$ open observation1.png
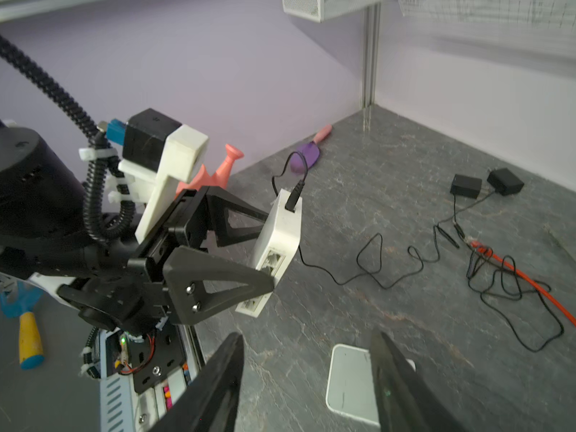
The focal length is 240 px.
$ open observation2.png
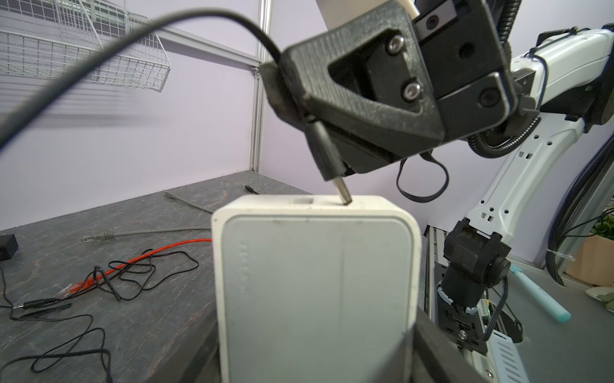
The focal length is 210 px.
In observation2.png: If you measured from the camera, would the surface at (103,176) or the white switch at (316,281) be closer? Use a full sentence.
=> Depth-wise, of the surface at (103,176) and the white switch at (316,281), the nearer is the white switch at (316,281).
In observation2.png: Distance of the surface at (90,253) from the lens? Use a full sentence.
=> The z-distance from the camera to the surface at (90,253) is 37.8 cm.
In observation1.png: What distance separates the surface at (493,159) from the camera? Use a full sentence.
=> Along the camera's viewing axis, the surface at (493,159) is 51.9 cm out.
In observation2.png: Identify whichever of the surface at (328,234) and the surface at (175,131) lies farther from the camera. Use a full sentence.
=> Looking at the surface at (328,234) and the surface at (175,131), the one further back is the surface at (175,131).
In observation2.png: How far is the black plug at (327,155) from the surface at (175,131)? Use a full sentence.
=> The black plug at (327,155) and the surface at (175,131) are 71.6 cm apart.
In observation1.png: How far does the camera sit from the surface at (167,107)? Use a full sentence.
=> Measured from the camera, the surface at (167,107) is 54.6 cm away.
